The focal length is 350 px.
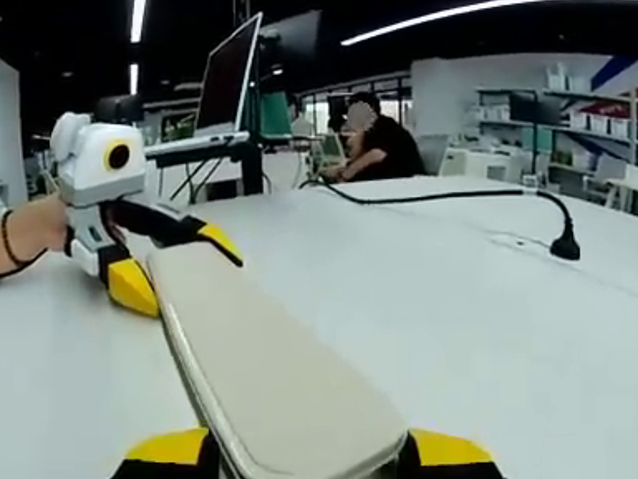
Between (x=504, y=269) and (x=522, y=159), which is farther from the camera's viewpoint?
(x=522, y=159)

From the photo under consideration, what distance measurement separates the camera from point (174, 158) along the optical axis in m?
0.591

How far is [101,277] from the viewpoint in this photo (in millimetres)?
216

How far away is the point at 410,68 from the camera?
17.440 ft

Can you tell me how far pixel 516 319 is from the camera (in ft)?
0.653

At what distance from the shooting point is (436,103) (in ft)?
17.033

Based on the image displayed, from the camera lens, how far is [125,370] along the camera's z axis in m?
0.157

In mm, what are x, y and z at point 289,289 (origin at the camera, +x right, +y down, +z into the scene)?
(-22, 36, 254)

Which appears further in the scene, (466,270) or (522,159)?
(522,159)

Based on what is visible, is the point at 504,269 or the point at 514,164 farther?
the point at 514,164

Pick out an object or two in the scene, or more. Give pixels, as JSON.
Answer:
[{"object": "black cable", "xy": [567, 247]}]

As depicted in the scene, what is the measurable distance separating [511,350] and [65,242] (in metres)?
0.343

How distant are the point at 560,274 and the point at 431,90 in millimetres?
5792

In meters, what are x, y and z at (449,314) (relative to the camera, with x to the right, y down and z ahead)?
(0.085, 0.047, 0.211)

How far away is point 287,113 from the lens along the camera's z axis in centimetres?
175.5

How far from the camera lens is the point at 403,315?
0.696 feet

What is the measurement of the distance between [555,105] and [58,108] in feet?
20.641

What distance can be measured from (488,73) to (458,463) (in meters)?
5.604
